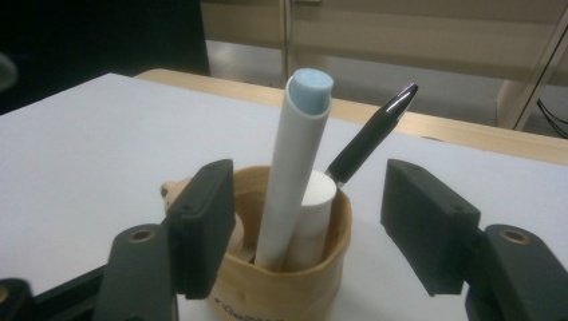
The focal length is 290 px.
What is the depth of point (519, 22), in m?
1.19
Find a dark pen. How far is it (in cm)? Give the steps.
Location: (379, 126)
Edges: (364, 124), (381, 139)
Size in pixels = sqrt((381 - 364)^2 + (139 - 124)^2) = 23 px
Actual size: about 1.0 cm
Depth = focal length * actual size / size in pixels = 290 * 1.0 / 23 = 12.6 cm
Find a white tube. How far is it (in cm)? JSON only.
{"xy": [304, 114], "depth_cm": 7.7}
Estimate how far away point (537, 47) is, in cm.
120.9
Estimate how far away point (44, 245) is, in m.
0.23
